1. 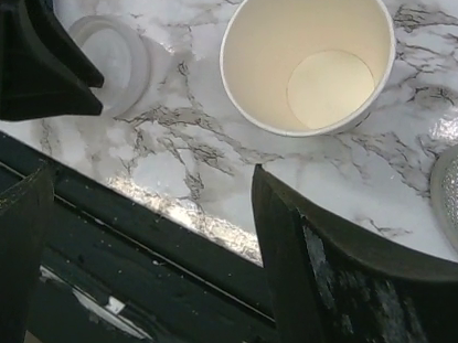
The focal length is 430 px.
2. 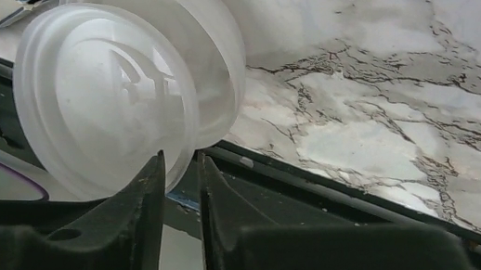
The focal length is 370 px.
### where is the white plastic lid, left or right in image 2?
left

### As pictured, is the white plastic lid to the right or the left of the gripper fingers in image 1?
left

